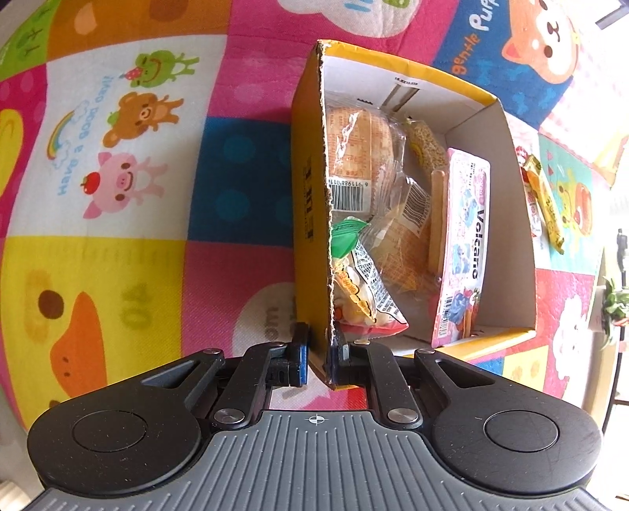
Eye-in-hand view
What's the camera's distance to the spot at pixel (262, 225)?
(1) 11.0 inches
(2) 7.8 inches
2
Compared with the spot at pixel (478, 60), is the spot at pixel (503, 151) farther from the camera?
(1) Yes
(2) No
2
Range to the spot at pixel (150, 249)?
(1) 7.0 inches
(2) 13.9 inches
1
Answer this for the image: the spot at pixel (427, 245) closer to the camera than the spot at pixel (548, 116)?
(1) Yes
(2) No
1
